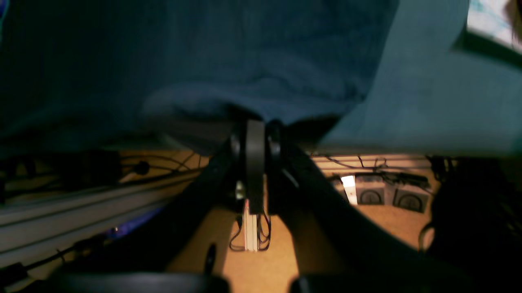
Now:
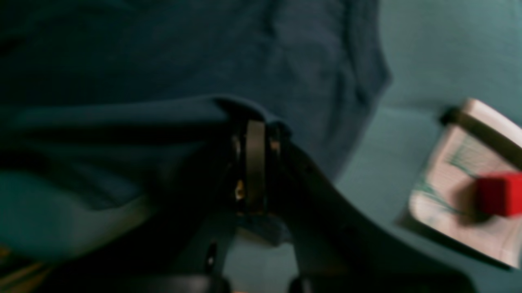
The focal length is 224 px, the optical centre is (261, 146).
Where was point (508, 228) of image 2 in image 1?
out of view
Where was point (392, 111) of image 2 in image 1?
out of view
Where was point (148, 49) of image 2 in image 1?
out of view
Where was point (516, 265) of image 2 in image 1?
out of view
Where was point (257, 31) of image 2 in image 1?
out of view
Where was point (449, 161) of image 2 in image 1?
out of view
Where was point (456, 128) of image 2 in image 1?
out of view
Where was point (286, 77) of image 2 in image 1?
out of view
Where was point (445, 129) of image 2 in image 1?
out of view
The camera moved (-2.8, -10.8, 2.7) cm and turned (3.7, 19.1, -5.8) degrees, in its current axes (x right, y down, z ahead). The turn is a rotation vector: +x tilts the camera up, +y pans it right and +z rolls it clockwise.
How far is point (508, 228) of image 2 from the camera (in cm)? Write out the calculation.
In image 1: out of view, so can't triangulate
Depth by eye ≈ 18.2 cm
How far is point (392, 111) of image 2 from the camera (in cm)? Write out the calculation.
In image 1: out of view, so can't triangulate
Depth by eye ≈ 18.1 cm
